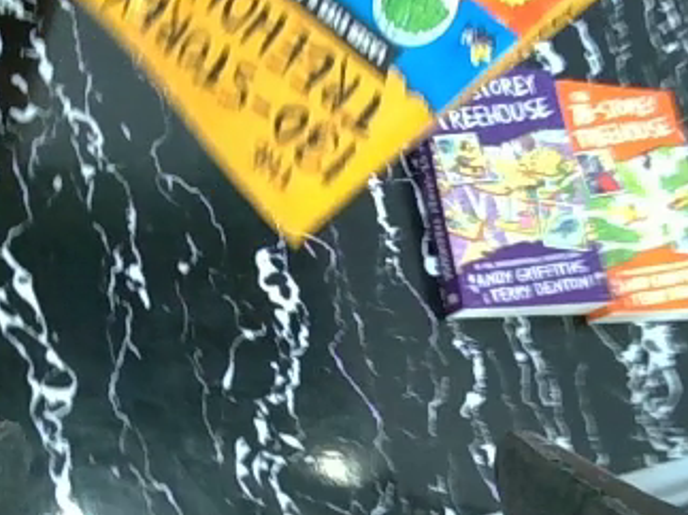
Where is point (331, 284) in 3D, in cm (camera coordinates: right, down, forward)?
(-1.0, 1.9, 55.8)

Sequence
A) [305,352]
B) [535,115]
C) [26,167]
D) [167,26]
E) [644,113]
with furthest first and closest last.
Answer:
[644,113], [535,115], [305,352], [26,167], [167,26]

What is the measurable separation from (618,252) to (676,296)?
2.40 inches

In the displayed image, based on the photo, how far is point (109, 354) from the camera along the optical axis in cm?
47.0

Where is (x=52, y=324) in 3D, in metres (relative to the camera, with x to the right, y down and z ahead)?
(-0.167, 0.038, 0.460)

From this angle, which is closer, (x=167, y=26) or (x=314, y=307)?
(x=167, y=26)

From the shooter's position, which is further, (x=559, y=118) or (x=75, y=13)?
(x=559, y=118)

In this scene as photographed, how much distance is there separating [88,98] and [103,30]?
53 millimetres

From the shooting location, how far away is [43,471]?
42.8 cm

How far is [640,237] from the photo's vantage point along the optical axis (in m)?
0.680

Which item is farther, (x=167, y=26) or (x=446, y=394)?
(x=446, y=394)

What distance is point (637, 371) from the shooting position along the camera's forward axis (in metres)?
0.663

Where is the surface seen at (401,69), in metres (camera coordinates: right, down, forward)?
(0.018, -0.062, 0.288)

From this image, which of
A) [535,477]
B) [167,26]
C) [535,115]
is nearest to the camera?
[535,477]

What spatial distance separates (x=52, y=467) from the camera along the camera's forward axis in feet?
1.415

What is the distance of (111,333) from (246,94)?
0.226 metres

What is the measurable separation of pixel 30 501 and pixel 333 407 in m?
0.195

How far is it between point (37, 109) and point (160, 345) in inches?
6.45

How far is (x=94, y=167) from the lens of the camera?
1.668 ft

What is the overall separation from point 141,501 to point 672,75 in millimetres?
634

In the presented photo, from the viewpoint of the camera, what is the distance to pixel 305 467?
50.2 centimetres

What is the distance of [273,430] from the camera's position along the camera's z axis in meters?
0.501

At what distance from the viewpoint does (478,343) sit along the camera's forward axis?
59.9 cm
